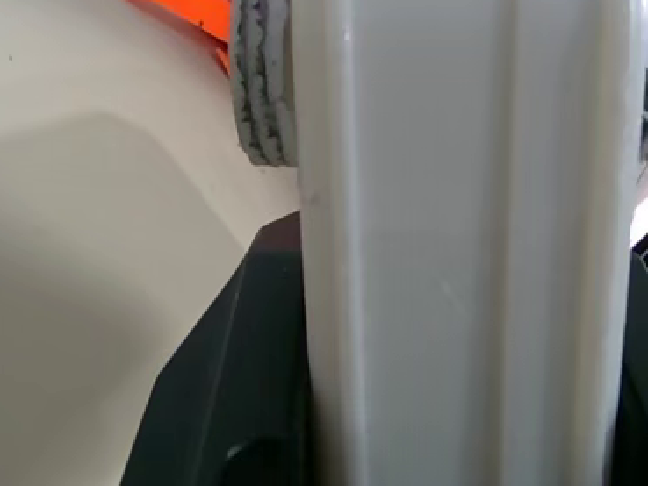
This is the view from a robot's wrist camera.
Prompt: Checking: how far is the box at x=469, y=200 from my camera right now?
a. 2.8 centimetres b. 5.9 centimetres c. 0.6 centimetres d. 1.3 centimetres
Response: b. 5.9 centimetres

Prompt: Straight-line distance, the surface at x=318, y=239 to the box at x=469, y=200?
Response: 1.3 centimetres.

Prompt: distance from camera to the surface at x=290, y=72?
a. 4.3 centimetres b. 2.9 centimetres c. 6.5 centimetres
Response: c. 6.5 centimetres

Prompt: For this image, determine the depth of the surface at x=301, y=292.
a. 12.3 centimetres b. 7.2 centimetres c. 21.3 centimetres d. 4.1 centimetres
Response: b. 7.2 centimetres

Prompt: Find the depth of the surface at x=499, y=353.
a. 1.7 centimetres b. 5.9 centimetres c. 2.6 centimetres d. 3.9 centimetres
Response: b. 5.9 centimetres

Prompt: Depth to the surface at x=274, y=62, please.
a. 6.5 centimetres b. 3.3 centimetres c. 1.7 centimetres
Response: a. 6.5 centimetres

